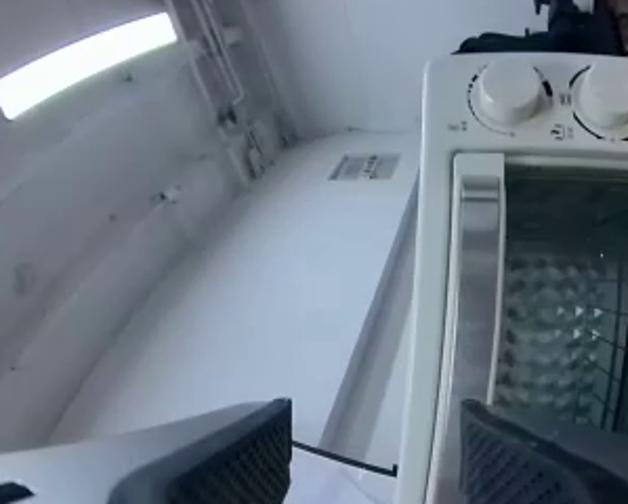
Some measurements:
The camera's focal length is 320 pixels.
- Does the spot at pixel (366, 213) fall at a range of less than 0.9 metres from the camera? (yes/no)
- no
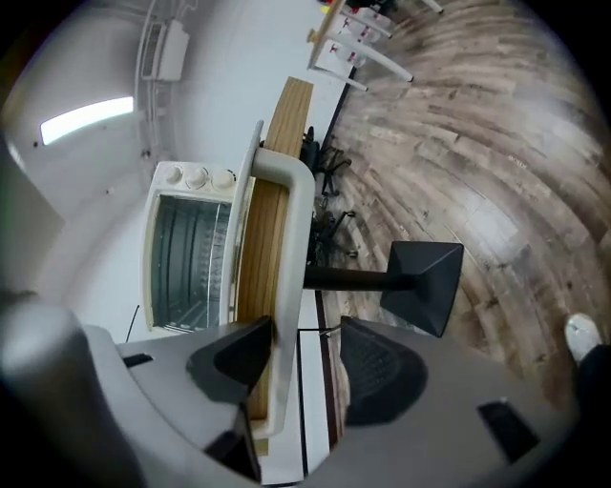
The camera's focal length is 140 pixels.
- Does the spot at pixel (377, 168) fall at a range of less than 1.6 metres from the camera? (yes/no)
- yes
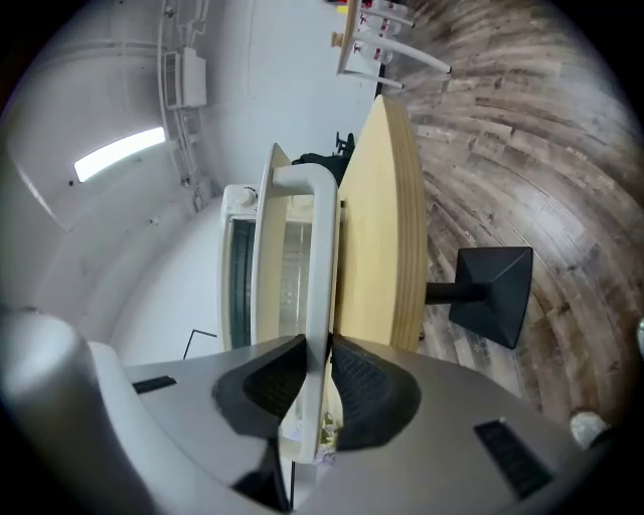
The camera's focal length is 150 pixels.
- Does the spot at pixel (415, 208) fall at a range of less than 0.05 metres from the camera? (yes/no)
- no
